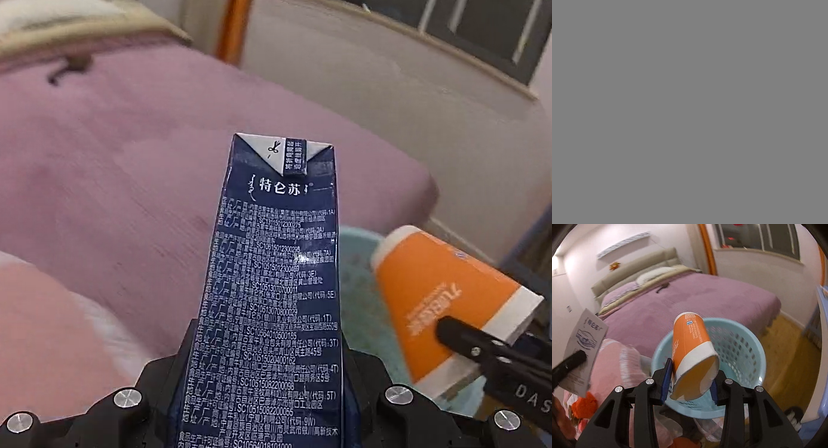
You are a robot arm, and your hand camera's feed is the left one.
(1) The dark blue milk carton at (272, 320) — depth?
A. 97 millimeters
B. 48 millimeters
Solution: A
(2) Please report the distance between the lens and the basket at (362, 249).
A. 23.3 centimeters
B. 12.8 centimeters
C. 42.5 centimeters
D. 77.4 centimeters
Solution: C
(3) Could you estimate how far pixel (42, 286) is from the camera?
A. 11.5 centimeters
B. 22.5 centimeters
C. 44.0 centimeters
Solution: B
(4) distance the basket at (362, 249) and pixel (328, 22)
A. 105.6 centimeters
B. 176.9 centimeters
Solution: B
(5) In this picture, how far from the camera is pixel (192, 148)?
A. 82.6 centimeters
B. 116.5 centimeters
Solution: A
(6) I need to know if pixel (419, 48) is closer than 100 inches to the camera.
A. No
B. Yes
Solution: B
